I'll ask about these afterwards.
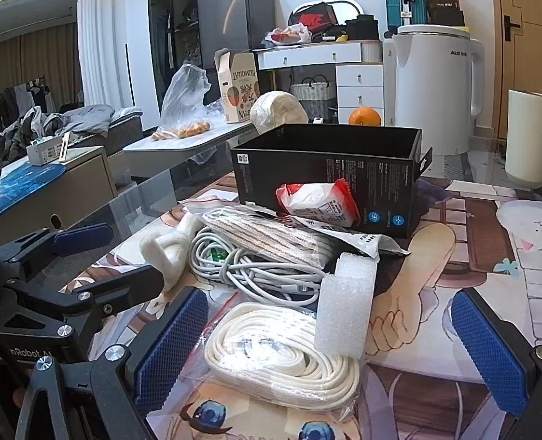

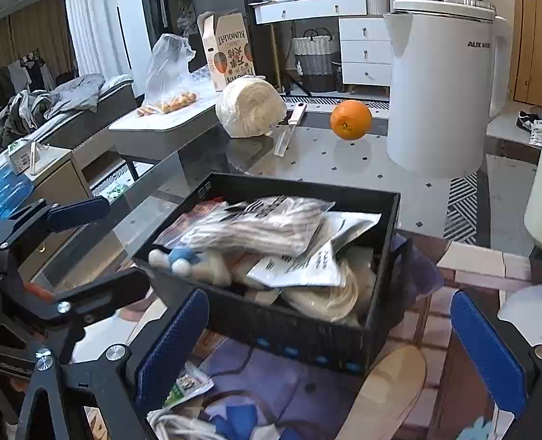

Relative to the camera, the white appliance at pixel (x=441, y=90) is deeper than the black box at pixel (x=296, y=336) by 10 centimetres.
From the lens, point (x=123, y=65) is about 284 centimetres away.
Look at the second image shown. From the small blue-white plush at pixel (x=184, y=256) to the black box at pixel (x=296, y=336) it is 9 centimetres.
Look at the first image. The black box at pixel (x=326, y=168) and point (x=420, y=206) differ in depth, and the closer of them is the black box at pixel (x=326, y=168).
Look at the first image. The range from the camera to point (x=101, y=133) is 161 centimetres.
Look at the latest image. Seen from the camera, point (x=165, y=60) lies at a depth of 103 centimetres.
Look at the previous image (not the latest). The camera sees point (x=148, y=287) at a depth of 15 centimetres.
